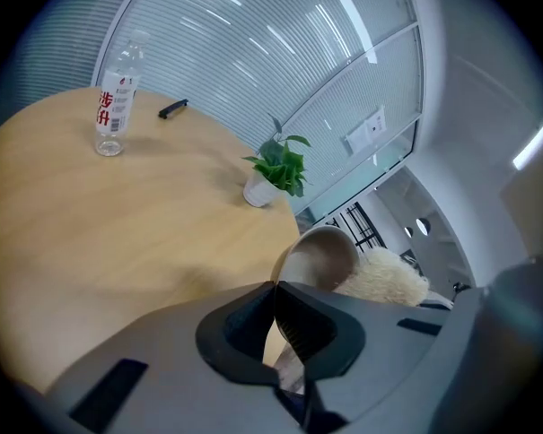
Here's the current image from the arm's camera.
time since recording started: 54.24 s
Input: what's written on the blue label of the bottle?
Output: the bottle's label isn't blue, it's white with red writing.
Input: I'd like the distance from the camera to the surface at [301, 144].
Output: 99.1 cm.
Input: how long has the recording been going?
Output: it's been going for 54.24 s.
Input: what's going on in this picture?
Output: a gripper with black fingers is over a light wooden table that has a bottle, a small black item, a potted plant and a round cup-like container on it, with a fluffy cream thing nearby.
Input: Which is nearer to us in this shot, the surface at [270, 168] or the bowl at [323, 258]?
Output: The bowl at [323, 258].
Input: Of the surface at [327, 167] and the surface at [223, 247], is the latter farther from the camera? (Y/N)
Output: N.
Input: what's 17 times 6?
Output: 17 times 6 is 102.
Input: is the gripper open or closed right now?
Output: closed, or very nearly
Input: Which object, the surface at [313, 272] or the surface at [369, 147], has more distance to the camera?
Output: The surface at [369, 147].
